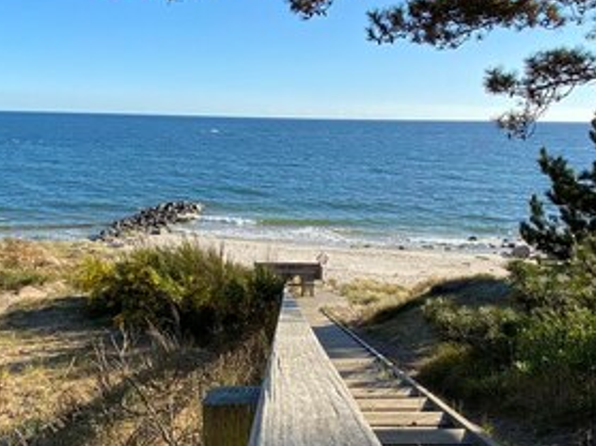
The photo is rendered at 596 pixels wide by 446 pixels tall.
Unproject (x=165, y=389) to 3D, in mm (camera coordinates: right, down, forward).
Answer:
(-906, 1144, 5107)

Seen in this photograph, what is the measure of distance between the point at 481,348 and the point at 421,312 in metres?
3.23

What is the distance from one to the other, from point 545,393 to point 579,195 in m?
6.61

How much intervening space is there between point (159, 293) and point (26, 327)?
2.44 meters

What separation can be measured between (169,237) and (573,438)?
1003 inches

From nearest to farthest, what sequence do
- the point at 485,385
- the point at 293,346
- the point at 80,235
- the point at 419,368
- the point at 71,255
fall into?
the point at 293,346 → the point at 485,385 → the point at 419,368 → the point at 71,255 → the point at 80,235

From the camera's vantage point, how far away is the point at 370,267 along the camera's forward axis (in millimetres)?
23116

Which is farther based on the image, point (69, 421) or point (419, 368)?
point (419, 368)

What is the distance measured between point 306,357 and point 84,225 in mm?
35202

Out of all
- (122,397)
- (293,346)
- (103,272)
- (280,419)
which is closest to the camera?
(280,419)

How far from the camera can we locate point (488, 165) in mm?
75451

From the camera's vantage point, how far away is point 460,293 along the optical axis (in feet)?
43.2

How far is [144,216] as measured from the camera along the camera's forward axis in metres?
36.0

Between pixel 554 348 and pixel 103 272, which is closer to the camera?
pixel 554 348

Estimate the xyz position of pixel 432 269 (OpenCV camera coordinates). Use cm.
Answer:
(424, 149, 2332)

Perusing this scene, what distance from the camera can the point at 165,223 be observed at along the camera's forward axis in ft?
113

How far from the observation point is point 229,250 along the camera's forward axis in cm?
2499

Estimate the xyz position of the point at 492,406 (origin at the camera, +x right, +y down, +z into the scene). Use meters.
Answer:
(1.72, 1.63, 6.53)

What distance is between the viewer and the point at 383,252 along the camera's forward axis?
27.3m

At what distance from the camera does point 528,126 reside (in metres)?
8.61

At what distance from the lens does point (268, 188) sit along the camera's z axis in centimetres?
5285

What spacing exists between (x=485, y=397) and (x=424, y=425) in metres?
2.42

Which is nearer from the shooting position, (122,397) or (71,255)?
(122,397)
